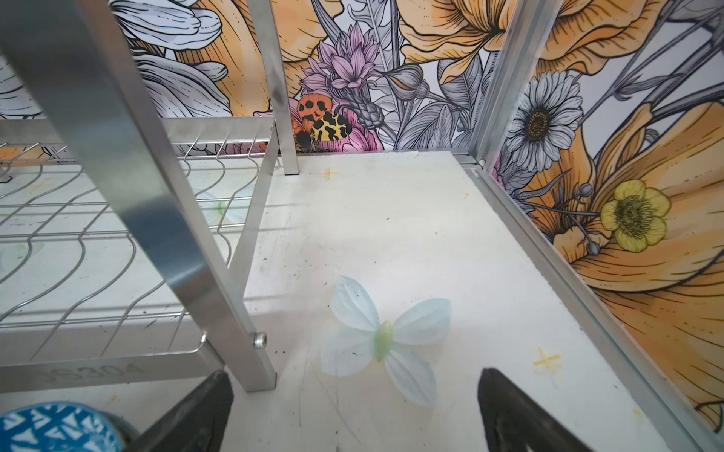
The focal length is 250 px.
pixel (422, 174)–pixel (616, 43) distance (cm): 22.3
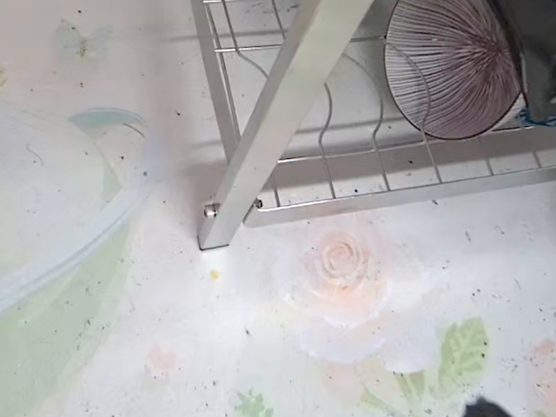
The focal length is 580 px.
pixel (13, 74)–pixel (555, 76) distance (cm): 33.5
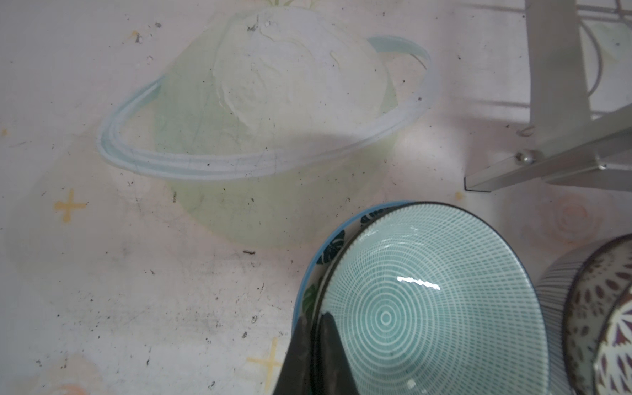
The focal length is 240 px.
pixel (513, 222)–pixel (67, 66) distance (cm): 37.9
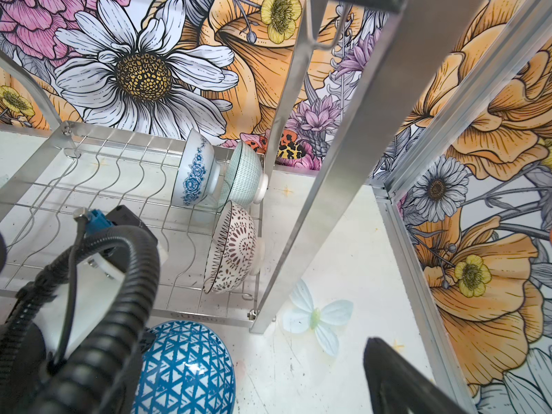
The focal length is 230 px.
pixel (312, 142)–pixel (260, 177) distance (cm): 21.9
